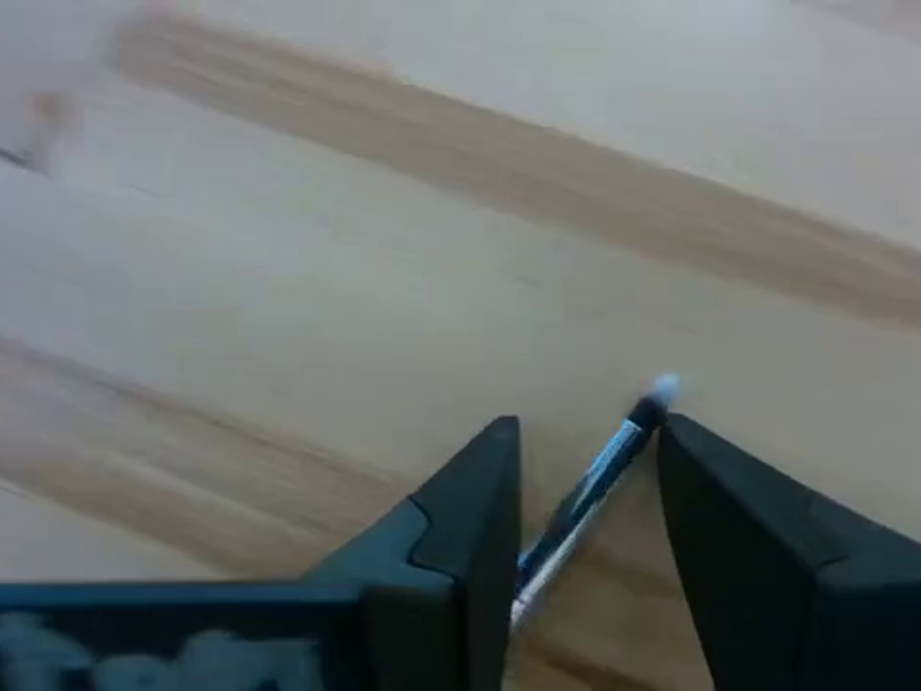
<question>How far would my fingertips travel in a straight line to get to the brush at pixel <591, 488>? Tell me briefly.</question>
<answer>0.7 cm, roughly.</answer>
